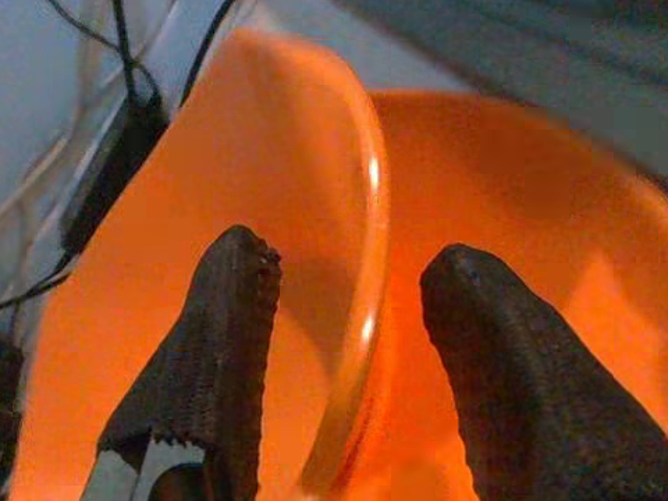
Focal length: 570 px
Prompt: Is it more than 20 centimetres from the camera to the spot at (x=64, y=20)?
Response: yes

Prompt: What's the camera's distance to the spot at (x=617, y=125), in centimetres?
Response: about 14.4 centimetres

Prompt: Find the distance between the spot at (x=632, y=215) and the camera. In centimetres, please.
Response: about 12.2 centimetres

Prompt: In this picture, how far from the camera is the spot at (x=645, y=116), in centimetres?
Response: about 14.0 centimetres

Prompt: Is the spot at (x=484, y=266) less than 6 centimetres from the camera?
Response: no

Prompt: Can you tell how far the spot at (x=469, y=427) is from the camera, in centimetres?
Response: about 8.6 centimetres

